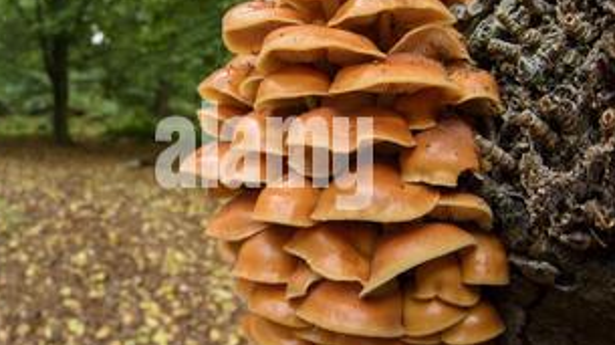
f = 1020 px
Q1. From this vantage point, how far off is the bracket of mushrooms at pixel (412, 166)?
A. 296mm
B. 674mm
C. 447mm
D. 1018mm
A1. C. 447mm

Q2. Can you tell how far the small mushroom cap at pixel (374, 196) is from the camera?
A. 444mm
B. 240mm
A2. A. 444mm

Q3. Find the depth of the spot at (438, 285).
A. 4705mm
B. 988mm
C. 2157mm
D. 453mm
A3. D. 453mm

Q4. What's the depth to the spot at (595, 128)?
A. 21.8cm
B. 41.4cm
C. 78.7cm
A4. B. 41.4cm

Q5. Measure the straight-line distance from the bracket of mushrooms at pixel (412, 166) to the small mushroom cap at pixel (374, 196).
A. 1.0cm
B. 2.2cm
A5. B. 2.2cm

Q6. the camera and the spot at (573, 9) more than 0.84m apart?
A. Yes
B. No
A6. B. No

